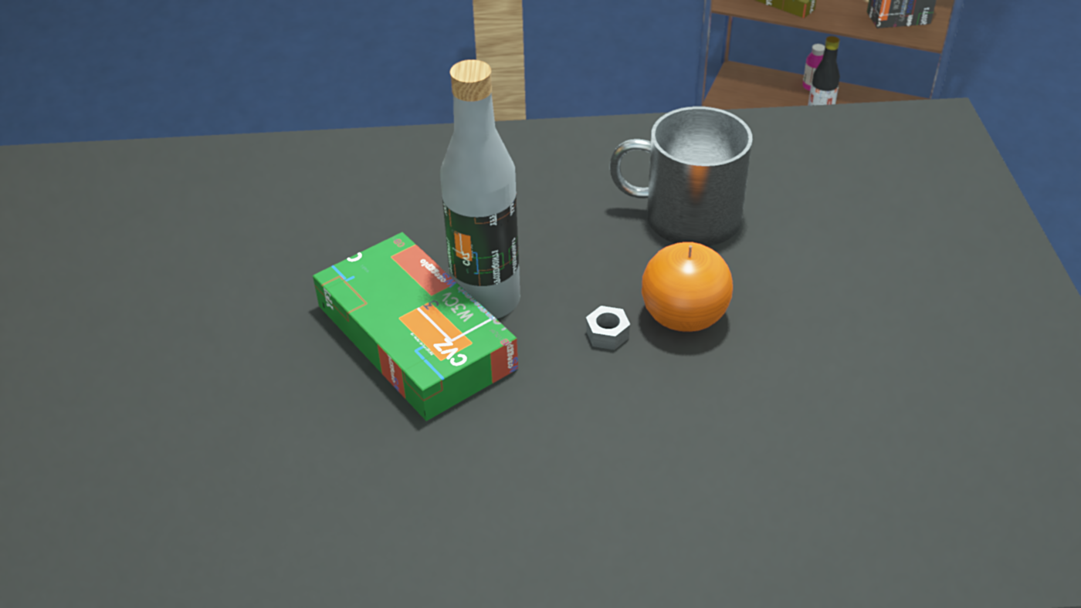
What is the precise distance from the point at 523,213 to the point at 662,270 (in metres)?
0.202

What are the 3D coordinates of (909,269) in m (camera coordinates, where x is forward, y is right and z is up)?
(1.061, 0.328, 0.031)

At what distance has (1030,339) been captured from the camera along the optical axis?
99.7cm

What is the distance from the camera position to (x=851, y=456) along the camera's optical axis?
2.986 ft

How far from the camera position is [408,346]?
952 mm

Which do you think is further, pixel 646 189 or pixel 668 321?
pixel 646 189

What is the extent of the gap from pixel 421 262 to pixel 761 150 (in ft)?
1.257

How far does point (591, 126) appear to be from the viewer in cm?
122.7

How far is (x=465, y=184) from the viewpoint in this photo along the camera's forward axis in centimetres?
92.7

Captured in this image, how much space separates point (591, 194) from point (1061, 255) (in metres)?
1.671

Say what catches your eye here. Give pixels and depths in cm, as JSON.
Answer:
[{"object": "bottle", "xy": [480, 196], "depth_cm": 93.1}, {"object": "nut", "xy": [608, 336], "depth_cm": 98.6}]

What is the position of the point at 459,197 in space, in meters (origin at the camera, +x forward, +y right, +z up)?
(0.936, -0.064, 0.083)

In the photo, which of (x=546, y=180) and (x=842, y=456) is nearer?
(x=842, y=456)

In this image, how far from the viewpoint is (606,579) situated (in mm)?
835

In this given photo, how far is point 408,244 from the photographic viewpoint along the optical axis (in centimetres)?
104.1

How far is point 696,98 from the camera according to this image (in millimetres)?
2812

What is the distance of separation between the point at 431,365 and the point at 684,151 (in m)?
0.345
